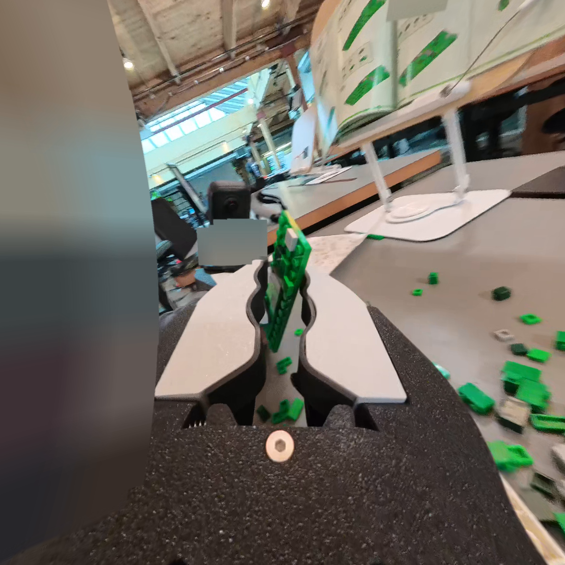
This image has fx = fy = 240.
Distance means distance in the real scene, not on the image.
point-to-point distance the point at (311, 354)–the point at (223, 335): 30 mm
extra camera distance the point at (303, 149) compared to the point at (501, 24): 772 mm
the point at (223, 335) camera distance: 80 mm
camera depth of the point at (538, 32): 220 mm
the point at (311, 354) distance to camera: 74 mm
